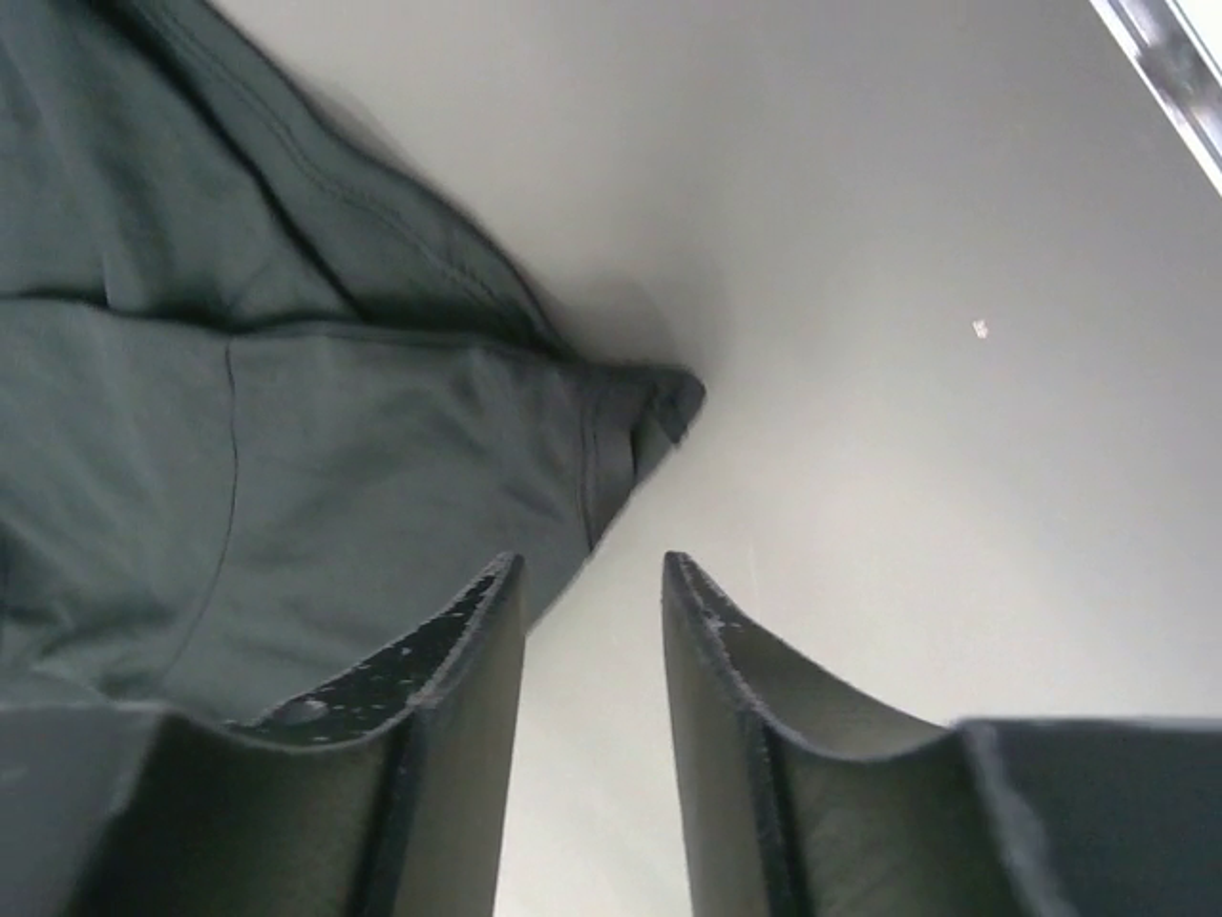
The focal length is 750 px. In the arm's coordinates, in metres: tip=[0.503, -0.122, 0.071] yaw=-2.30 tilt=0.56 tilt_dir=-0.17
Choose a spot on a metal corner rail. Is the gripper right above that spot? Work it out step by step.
Metal corner rail: pixel (1165, 79)
Spot straight below the gripper: (650, 478)
Error right in the picture ≈ 0.091 m
Error up in the picture ≈ 0.089 m
Picture right, in the arm's axes = (cos(yaw), sin(yaw)) = (cos(-2.30), sin(-2.30)) = (-0.666, -0.746)
Picture up, in the arm's axes = (-sin(yaw), cos(yaw)) = (0.746, -0.666)
Move = error right × picture right + error up × picture up = 0.091 × (-0.666, -0.746) + 0.089 × (0.746, -0.666) = (0.006, -0.127) m
New position = tip + move = (0.503, -0.122) + (0.006, -0.127) = (0.509, -0.249) m
Length of the move = √(0.006² + (-0.127)²) = 0.127 m
Lined up (within 0.02 m)? 0.127 ≥ 0.02, so no
